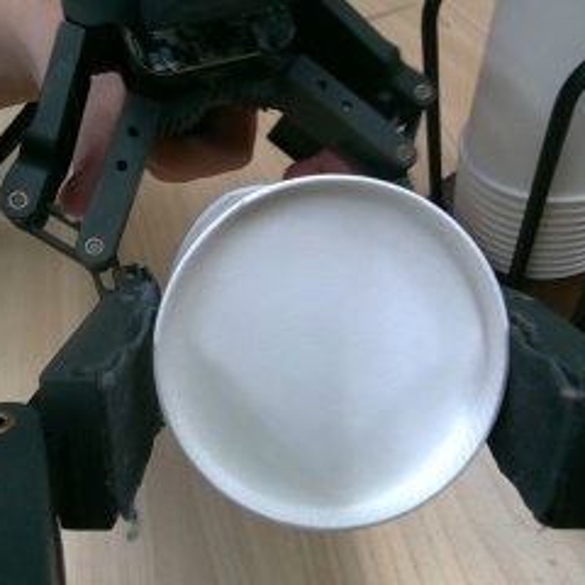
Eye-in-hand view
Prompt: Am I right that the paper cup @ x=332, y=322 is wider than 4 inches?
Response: no

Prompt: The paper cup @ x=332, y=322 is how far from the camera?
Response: About 3.3 inches.

